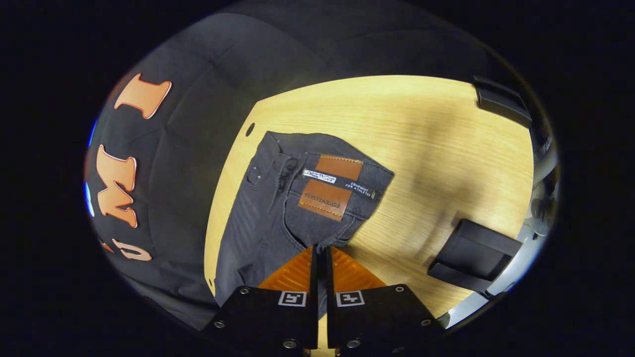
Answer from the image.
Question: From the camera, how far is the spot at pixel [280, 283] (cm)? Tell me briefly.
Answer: It's roughly 8.0cm from the lens.

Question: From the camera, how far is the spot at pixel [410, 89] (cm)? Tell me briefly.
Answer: It's roughly 16.0cm from the lens.

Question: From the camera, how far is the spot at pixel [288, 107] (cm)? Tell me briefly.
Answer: It's roughly 34.8cm from the lens.

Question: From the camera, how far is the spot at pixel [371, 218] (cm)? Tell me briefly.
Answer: It's roughly 15.5cm from the lens.

